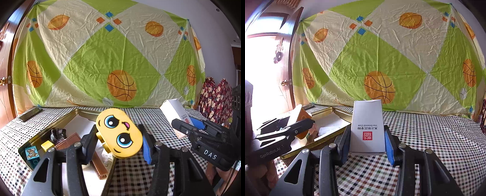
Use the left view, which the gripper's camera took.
By my estimate, the yellow cartoon-face block at (120, 133) is 93 mm from the camera.
Going straight from the yellow cartoon-face block at (120, 133) to pixel (80, 113) covers 297 mm.
The range from the camera to pixel (80, 113) is 348 mm.
Looking at pixel (51, 110) and pixel (177, 143), what sits nearer the lens is pixel (177, 143).
